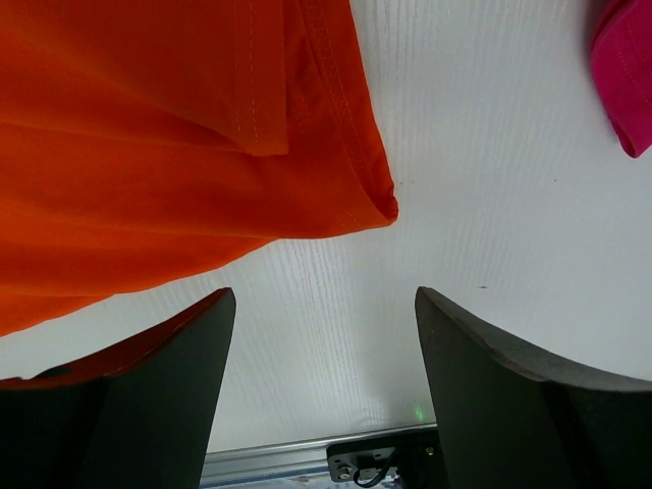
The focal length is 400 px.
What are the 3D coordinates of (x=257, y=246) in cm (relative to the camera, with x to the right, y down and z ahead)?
(-3.8, -0.2, 21.6)

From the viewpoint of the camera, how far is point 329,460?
0.403 meters

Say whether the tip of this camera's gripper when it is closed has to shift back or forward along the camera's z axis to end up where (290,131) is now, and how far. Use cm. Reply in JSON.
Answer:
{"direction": "forward", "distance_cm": 2.7}

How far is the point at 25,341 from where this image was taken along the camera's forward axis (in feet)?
0.844

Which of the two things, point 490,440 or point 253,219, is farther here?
point 253,219

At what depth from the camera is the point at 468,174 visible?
20.8 centimetres

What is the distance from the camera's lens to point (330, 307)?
0.263 metres

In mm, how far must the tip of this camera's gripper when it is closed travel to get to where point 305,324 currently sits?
128

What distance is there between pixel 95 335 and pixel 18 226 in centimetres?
9.2

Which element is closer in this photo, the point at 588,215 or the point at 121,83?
the point at 121,83

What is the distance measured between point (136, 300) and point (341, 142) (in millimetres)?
159

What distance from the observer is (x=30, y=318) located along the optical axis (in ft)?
0.765

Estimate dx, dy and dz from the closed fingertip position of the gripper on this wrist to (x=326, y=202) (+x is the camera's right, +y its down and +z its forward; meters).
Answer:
(0.001, -0.040, 0.042)

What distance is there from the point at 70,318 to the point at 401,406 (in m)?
0.272

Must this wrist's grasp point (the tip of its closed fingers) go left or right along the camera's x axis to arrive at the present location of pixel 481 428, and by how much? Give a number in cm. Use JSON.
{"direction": "right", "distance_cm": 3.6}

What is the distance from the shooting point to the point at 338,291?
0.835 ft

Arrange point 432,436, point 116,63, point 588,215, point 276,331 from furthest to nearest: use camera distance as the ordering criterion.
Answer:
point 432,436 → point 276,331 → point 588,215 → point 116,63

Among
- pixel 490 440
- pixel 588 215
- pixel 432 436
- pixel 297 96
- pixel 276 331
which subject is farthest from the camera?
pixel 432 436

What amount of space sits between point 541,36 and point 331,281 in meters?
0.163

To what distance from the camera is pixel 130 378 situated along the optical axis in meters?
0.074

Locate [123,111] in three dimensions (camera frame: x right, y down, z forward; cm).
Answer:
(-8.0, -5.4, 15.5)

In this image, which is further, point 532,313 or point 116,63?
point 532,313

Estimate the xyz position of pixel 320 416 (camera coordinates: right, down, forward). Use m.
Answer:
(-0.006, 0.148, 0.354)

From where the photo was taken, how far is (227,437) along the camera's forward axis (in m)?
0.362

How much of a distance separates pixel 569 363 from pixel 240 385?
0.272 meters

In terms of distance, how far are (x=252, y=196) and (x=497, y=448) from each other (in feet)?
0.492

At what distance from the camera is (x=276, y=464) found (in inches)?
15.71
